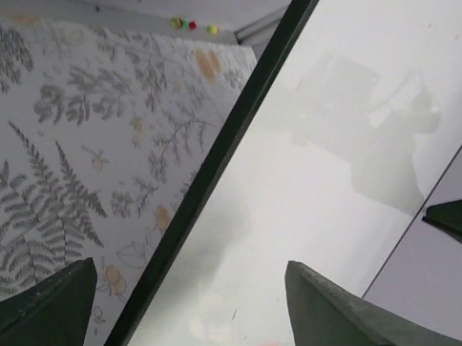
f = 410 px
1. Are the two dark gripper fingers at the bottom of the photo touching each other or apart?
The two gripper fingers are apart.
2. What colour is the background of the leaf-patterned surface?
Pale grey or off-white
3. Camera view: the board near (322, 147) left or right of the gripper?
right
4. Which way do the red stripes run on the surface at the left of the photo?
It has no red stripes; it has a leaf and fern pattern.
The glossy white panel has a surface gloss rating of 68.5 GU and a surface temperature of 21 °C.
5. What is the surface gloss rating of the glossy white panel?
68.5 GU
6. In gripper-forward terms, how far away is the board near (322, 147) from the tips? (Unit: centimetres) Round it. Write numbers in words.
five centimetres
